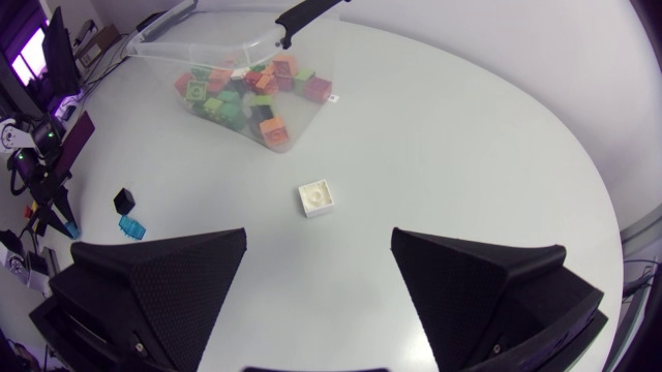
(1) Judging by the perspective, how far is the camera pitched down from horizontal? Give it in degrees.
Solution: 65
